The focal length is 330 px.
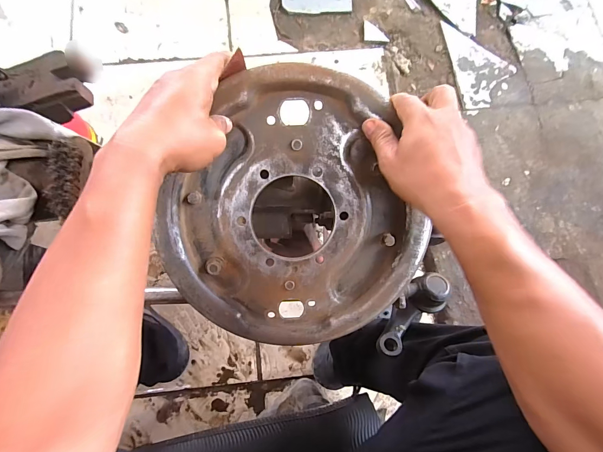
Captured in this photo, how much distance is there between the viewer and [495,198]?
26.4 centimetres

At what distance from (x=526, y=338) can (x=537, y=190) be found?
0.724 meters

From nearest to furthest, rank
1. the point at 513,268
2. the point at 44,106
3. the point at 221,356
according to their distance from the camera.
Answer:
the point at 513,268 → the point at 44,106 → the point at 221,356

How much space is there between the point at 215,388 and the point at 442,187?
61.6 centimetres

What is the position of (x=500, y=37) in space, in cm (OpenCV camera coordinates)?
(51.9, -48.9, 92.7)

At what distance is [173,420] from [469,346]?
591mm

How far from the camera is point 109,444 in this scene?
196 millimetres

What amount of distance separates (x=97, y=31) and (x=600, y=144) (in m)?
1.266

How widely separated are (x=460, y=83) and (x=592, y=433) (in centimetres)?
85.3

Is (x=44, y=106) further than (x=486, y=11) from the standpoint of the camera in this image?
No

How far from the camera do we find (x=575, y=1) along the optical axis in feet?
3.139

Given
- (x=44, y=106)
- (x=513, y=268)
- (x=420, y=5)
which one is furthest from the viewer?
(x=420, y=5)

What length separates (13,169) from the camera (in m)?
0.395

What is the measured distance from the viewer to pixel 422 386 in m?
0.333

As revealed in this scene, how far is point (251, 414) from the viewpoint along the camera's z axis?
0.650 m

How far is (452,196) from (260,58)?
74.9 cm

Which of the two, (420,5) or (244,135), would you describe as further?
(420,5)

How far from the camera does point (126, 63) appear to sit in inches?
32.39

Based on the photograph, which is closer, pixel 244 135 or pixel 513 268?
pixel 513 268

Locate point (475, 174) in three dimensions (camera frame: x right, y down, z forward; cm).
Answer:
(13.9, -4.0, 27.3)

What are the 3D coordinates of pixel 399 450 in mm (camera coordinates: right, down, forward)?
(95, 221, 308)

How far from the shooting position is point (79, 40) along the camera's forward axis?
81.1 centimetres

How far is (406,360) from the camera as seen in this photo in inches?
16.67
